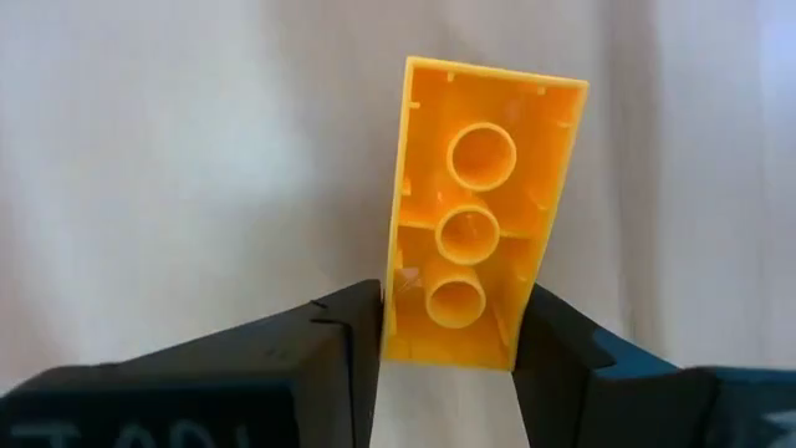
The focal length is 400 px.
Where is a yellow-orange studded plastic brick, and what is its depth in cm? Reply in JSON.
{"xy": [490, 118], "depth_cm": 8.1}
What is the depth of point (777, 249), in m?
0.118
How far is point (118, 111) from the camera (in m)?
0.112
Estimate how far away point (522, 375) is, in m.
0.086
